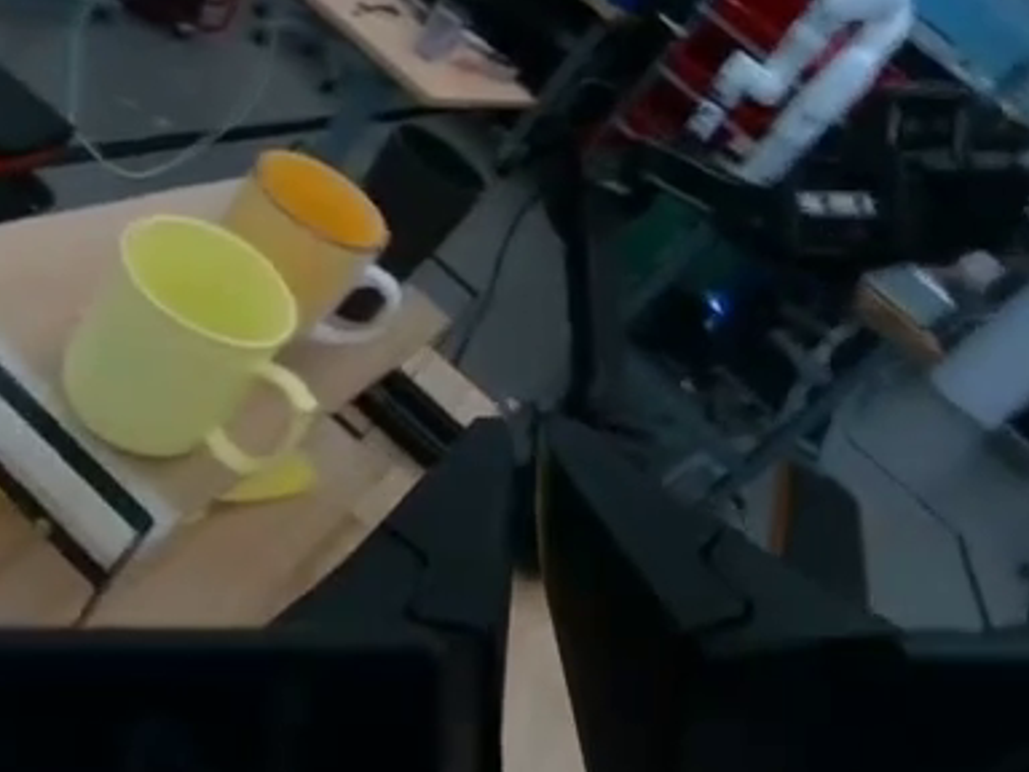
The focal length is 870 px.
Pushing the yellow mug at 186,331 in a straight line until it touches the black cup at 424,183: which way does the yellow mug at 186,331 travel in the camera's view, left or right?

right

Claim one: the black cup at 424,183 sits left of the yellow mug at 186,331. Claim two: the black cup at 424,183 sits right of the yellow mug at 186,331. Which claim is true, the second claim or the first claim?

the second claim

